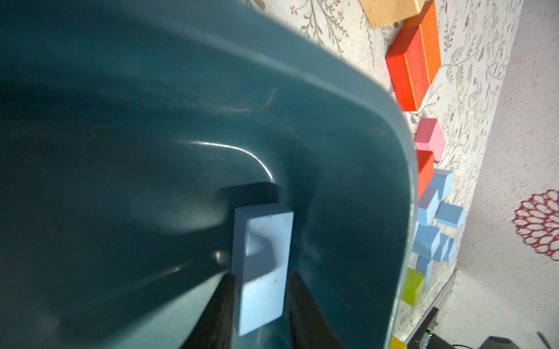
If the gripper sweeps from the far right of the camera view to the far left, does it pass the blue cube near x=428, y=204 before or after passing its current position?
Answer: Before.
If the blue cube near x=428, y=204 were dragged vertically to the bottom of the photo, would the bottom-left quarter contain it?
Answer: No.
